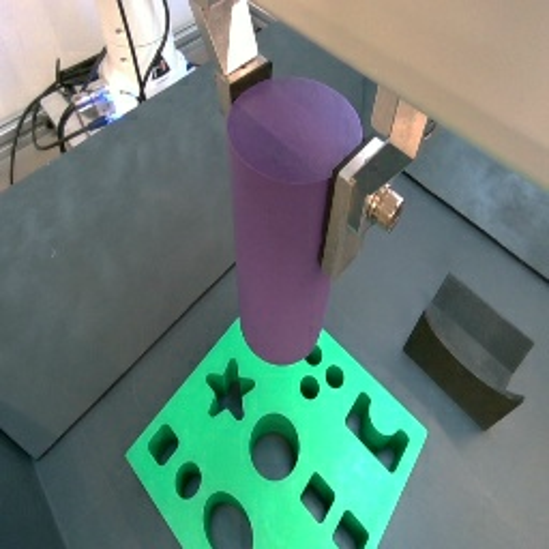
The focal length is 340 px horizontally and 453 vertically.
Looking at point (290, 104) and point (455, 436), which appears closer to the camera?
point (290, 104)

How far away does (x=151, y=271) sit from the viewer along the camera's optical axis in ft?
1.474

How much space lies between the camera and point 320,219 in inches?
4.80

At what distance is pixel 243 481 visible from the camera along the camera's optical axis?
0.338 metres

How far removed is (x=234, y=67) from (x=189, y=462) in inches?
12.06

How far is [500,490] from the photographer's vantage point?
1.253 ft

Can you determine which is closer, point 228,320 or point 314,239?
point 314,239

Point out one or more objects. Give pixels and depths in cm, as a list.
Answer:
- tall matte purple cylinder peg (290, 215): 11.7 cm
- green block (215, 462): 34.6 cm

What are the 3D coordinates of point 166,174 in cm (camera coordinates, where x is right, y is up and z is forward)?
(-13.8, 10.4, 45.3)

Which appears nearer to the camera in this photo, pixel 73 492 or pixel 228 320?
pixel 73 492

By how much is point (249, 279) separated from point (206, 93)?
1.296ft

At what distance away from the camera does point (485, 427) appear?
408mm

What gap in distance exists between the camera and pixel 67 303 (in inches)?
15.49

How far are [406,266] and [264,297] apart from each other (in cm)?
43.6

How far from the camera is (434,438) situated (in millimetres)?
407

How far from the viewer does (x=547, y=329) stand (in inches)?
18.75

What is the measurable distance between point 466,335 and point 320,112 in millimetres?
436

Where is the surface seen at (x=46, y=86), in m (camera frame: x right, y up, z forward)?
(-0.492, 0.316, 0.736)
